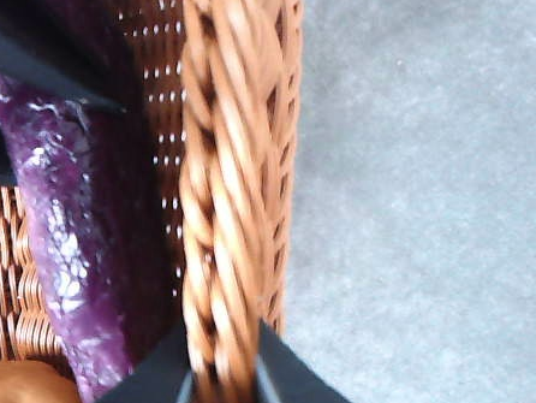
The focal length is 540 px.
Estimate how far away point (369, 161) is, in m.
0.301
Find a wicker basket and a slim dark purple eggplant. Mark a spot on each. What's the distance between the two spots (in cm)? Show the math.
Wicker basket: pixel (203, 1), depth ~ 9.5 cm
Slim dark purple eggplant: pixel (81, 159), depth ~ 14.5 cm
Gap in the image plane ~ 4.2 cm
Depth gap = 14.5 - 9.5 = 5.0 cm
Straight-line distance = sqrt(gap in the image plane**2 + depth gap**2) = sqrt(4.2**2 + 5.0**2) = 6.5 cm
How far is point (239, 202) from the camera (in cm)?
9.3
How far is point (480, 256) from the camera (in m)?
0.274
